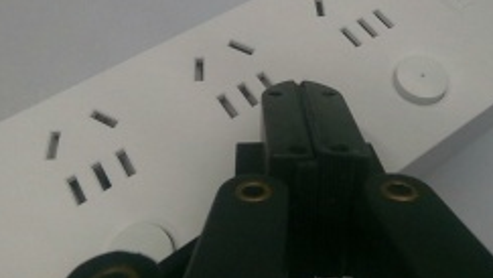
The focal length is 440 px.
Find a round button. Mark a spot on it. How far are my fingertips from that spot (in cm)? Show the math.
Where the fingertips would meet: pixel (283, 118), depth ≈ 11.2 cm
Round button: pixel (420, 80), depth ≈ 11.8 cm
Ahead = object depth - fingertip depth = 11.8 - 11.2 = 0.6 cm
Right of the fingertips ≈ 3.7 cm
Down from the fingertips ≈ -1.0 cm
Total distance = √(ahead² + right² + down²) = √(0.6² + 3.7² + (-1.0)²) = 3.9 cm
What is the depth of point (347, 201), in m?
0.076
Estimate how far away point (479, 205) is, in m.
0.134
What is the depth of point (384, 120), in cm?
11.3
